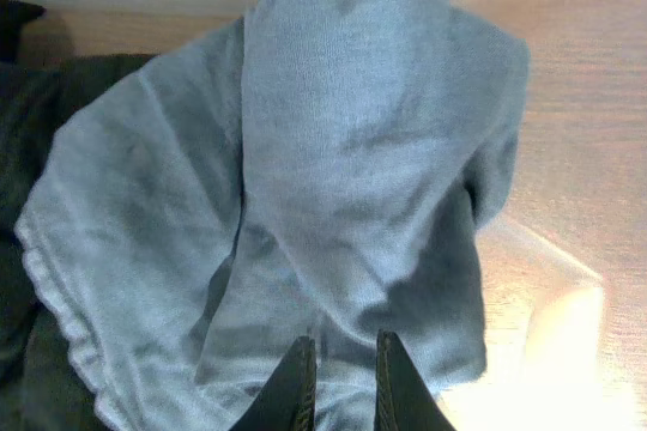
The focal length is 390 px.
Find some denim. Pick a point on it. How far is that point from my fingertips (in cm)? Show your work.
Where the fingertips would meet: pixel (329, 356), depth ≈ 9.5 cm
Denim: pixel (271, 187), depth ≈ 12.9 cm
Forward = object depth - fingertip depth = 12.9 - 9.5 = 3.4 cm
Right of the fingertips ≈ -1.9 cm
Down from the fingertips ≈ -4.4 cm
Distance = sqrt(forward^2 + right^2 + down^2) = sqrt(3.4^2 + (-1.9)^2 + (-4.4)^2) = 5.9 cm
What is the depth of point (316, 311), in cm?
14.1
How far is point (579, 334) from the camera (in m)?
0.201
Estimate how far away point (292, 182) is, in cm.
12.7
